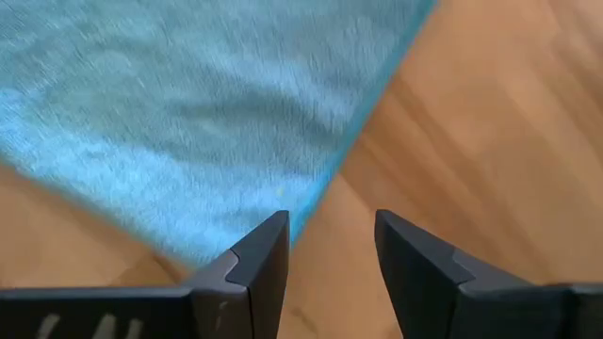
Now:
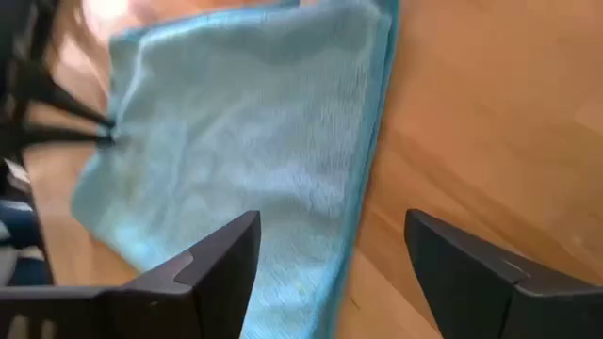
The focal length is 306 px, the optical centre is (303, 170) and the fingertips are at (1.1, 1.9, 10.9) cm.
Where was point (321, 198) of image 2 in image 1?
[325, 111]
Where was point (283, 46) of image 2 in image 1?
out of view
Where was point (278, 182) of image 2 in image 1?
[273, 78]
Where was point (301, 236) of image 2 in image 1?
[289, 144]
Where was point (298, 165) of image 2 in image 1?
[302, 68]
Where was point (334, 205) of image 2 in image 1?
[338, 123]
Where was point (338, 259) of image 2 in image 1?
[327, 176]
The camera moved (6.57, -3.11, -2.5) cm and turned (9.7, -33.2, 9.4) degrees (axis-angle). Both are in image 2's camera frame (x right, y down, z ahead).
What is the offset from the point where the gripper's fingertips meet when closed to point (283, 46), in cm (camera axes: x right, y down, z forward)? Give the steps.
In image 1: out of view, so can't triangulate
Depth by eye ≈ 17.6 cm
Right of the camera = (x − centre x) × depth / focal length = (283 − 303) × 17.6 / 306 = -1.2 cm
Down from the camera = (y − centre y) × depth / focal length = (46 − 170) × 17.6 / 306 = -7.1 cm
From the fingertips = (right, down, depth) − fingertips = (-1.2, -7.1, 17.6) − (1.1, 1.9, 10.9) = (-2.3, -9.0, 6.7) cm
Would the fingertips close on that exact spot? no
